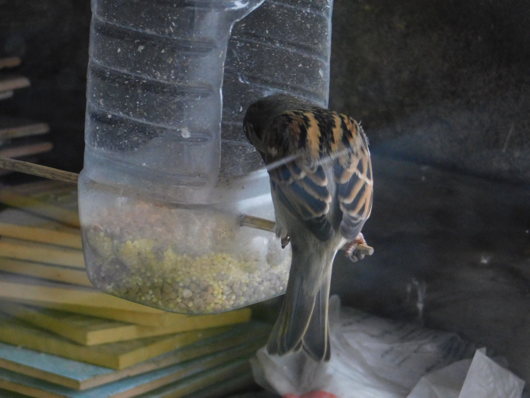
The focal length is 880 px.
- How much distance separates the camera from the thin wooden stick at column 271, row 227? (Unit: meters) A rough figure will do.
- 0.44 m.
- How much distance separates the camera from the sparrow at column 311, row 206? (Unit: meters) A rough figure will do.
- 0.44 m.
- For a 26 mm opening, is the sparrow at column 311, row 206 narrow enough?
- no
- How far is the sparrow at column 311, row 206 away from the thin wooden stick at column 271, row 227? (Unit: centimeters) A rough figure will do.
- It comes to 2 cm.
